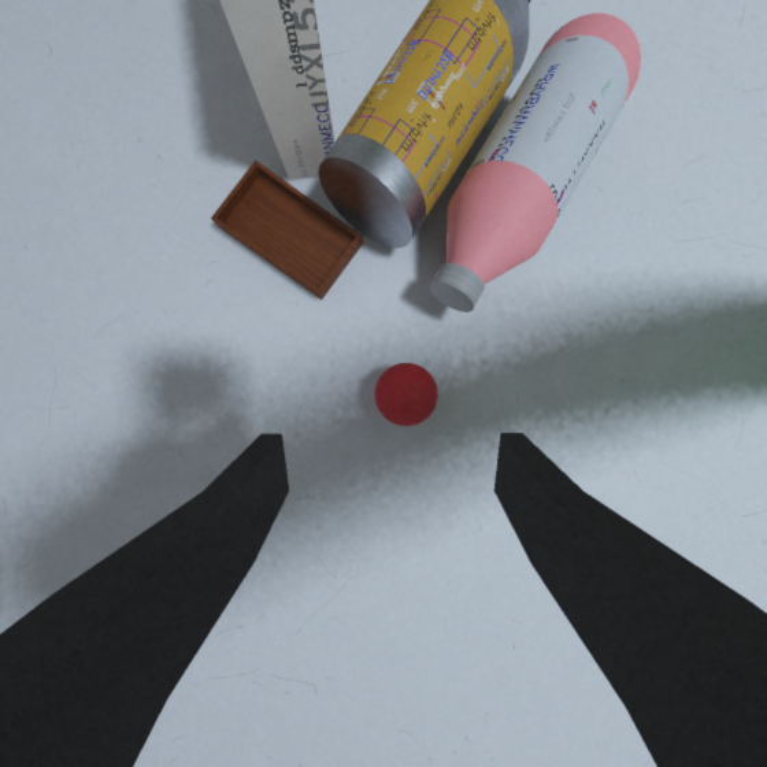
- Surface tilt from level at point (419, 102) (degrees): 8
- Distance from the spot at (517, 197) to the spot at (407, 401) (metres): 0.120
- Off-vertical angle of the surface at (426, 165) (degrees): 46
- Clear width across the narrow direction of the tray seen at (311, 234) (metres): 0.044
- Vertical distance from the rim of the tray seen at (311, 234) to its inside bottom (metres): 0.008
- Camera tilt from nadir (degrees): 3
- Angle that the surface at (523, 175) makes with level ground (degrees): 3
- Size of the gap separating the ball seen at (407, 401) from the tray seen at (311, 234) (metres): 0.067
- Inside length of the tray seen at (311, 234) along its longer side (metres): 0.082
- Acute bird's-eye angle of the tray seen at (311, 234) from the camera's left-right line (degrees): 35
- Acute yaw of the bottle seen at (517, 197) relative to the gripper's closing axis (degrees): 59
